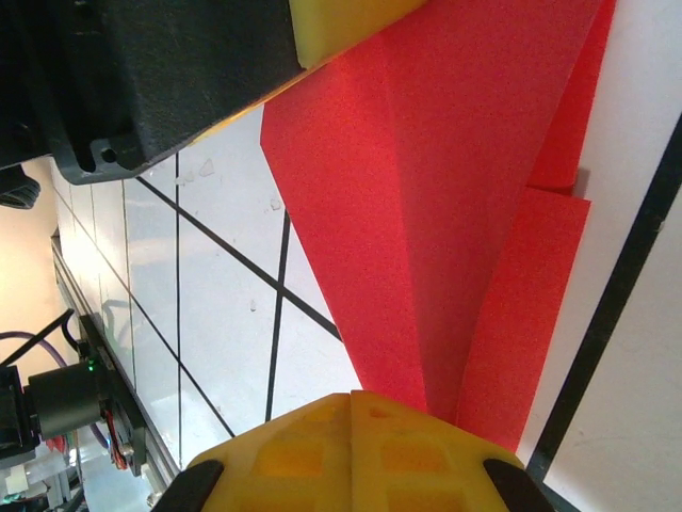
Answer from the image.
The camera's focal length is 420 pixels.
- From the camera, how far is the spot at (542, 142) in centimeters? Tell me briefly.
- 8 cm, roughly.
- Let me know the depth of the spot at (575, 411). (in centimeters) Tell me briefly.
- The camera is 8 cm from the spot at (575, 411).
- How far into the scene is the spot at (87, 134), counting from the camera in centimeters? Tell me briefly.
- 8 cm.
